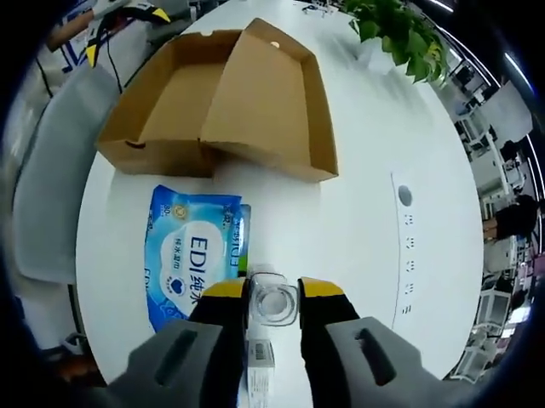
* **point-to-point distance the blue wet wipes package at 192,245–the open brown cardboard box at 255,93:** 199 millimeters
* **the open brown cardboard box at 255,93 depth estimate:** 204 millimeters
